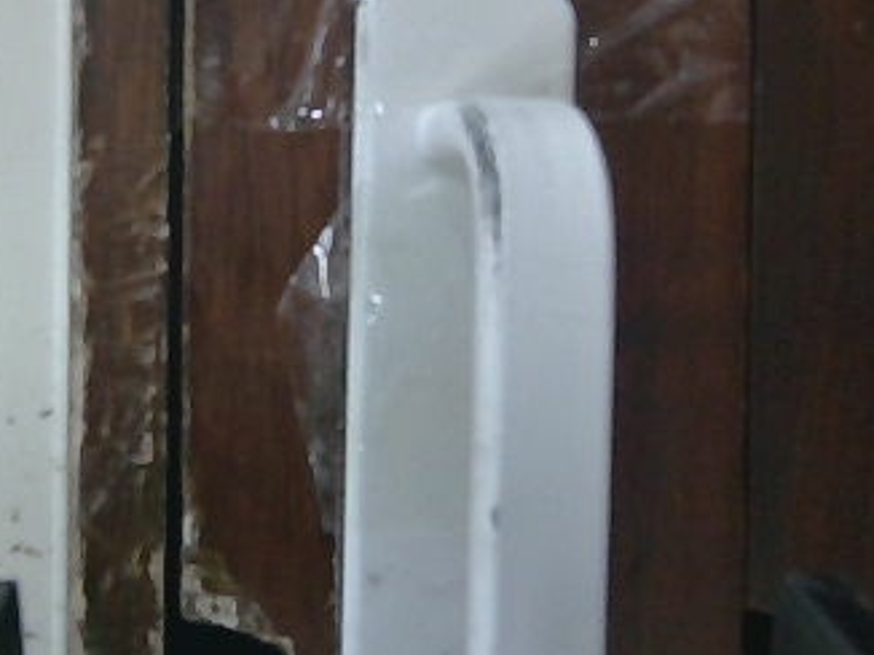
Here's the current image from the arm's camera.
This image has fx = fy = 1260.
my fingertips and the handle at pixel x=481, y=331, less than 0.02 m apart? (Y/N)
N
